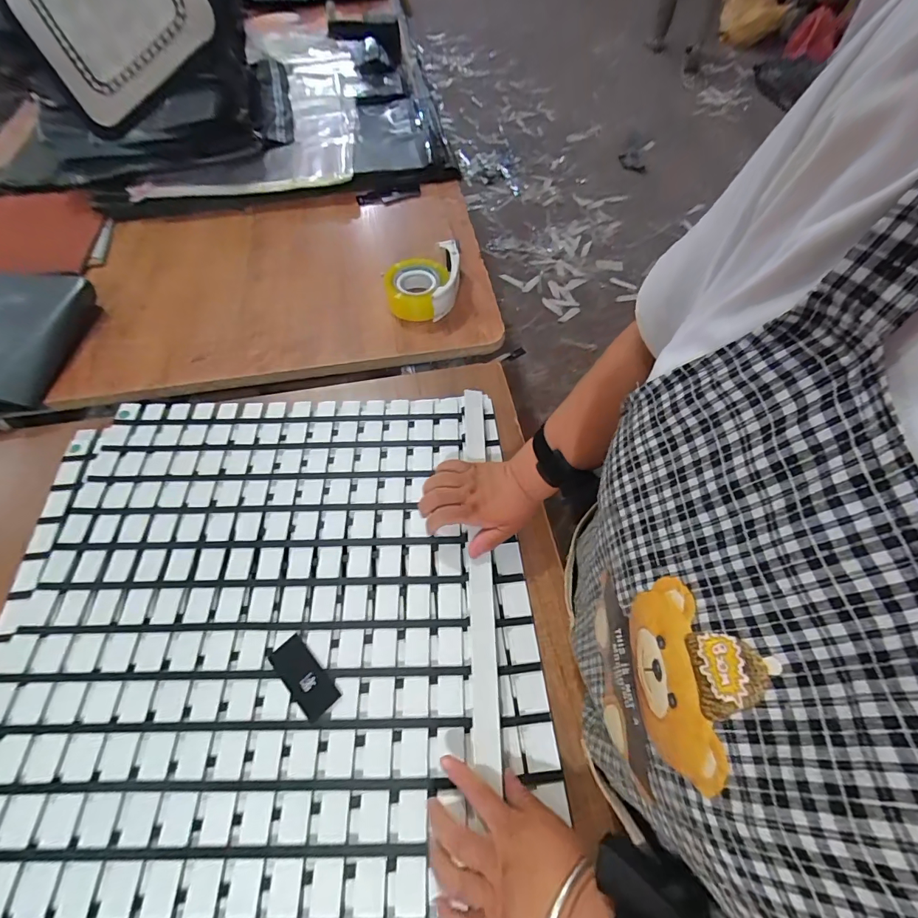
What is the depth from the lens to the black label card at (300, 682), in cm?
47.9
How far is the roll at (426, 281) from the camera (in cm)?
78.5
